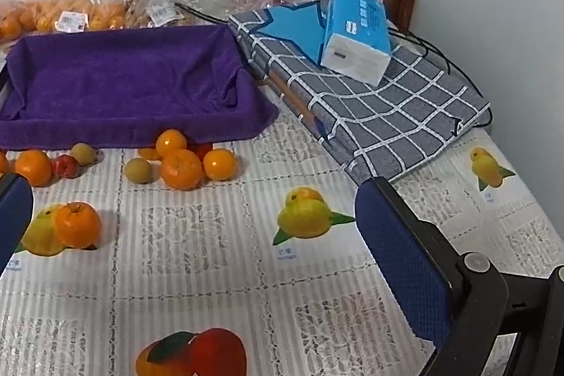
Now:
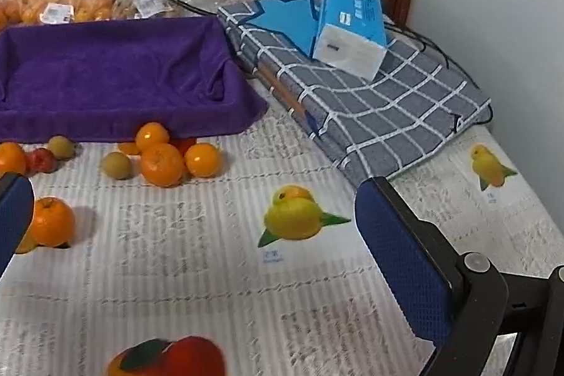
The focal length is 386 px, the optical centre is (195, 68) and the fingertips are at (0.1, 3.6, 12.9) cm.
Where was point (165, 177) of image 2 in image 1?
[185, 181]
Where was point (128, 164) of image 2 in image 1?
[148, 169]
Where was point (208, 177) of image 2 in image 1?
[224, 180]
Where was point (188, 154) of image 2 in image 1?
[206, 159]
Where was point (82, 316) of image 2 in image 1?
[110, 313]
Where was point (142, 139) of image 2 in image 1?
[162, 145]
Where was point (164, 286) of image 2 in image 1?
[187, 283]
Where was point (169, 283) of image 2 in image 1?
[191, 280]
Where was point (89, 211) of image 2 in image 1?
[113, 214]
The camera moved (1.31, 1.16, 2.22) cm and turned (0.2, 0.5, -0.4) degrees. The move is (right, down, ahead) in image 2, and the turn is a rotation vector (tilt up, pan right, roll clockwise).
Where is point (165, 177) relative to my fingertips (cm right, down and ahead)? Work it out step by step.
Same point in image 1: (185, 181)
Lens distortion: small
With the camera's turn undone = (185, 181) rotated by (-0.2, -0.5, 0.4) degrees = (181, 182)
Disparity in x = 181 − 165 = 16 px
Pixels from centre = 181 − 195 = -14 px
Depth = (focal length × move right − pixels from centre × move ahead) ÷ disparity = (386 × 1.31 − (-14) × 2.22) ÷ 16 = (505.66 − (-31.08)) ÷ 16 = 536.74 ÷ 16 = 33.5 cm
Right of the camera ≈ -2.7 cm
Down from the camera ≈ 9.8 cm
Offset = (right, down, depth) − fingertips = (-2.7, 9.8, 33.5) − (0.1, 3.6, 12.9) = (-2.8, 6.2, 20.6) cm
Is that point where the fingertips would close? no
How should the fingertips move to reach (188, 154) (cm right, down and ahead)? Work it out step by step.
Same point in image 1: (206, 159)
Lens distortion: small
With the camera's turn undone = (206, 159) rotated by (-0.2, -0.5, 0.4) degrees = (202, 160)
Disparity in x = 202 − 188 = 14 px
Pixels from centre = 202 − 195 = 7 px
Depth = (focal length × move right − pixels from centre × move ahead) ÷ disparity = (386 × 1.31 − 7 × 2.22) ÷ 14 = (505.66 − 15.54) ÷ 14 = 490.12 ÷ 14 = 35.0 cm
Right of the camera = (x − centre x) × depth ÷ focal length = (188 − 195) × 35.0 ÷ 386 = -0.6 cm
Down from the camera = (y − centre y) × depth ÷ focal length = (154 − 68) × 35.0 ÷ 386 = 7.8 cm
Offset = (right, down, depth) − fingertips = (-0.6, 7.8, 35.0) − (0.1, 3.6, 12.9) = (-0.7, 4.2, 22.1) cm
Is that point where the fingertips would close? no
